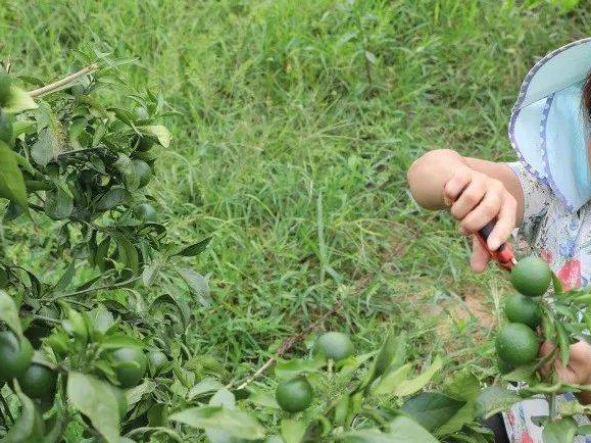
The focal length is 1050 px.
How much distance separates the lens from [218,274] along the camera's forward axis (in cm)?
272

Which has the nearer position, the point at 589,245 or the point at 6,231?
the point at 589,245

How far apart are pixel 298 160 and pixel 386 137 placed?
302 millimetres

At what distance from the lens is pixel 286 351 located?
8.48 feet

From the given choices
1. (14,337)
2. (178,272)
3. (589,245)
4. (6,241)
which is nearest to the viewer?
(14,337)

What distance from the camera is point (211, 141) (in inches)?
120

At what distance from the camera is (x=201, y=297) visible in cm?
169

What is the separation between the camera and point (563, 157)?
6.64ft

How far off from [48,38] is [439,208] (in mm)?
1753

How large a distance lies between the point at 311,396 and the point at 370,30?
8.36ft

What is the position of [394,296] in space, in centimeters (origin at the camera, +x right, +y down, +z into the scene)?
(26, 20, 276)

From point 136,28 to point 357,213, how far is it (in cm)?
101

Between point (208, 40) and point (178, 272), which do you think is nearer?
point (178, 272)

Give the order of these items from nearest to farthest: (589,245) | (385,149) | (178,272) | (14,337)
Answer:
(14,337) → (178,272) → (589,245) → (385,149)

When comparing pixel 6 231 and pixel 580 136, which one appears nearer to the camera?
pixel 580 136

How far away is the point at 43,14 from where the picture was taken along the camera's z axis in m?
3.45

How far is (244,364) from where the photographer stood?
227 cm

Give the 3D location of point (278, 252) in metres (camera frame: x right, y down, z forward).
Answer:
(-0.05, 0.08, 2.78)

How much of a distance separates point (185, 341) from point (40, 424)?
1356 millimetres

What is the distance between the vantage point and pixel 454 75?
11.5 ft

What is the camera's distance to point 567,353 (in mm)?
1106

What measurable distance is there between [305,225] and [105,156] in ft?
4.47

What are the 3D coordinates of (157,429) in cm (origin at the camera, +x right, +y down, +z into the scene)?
(-14, 21, 107)
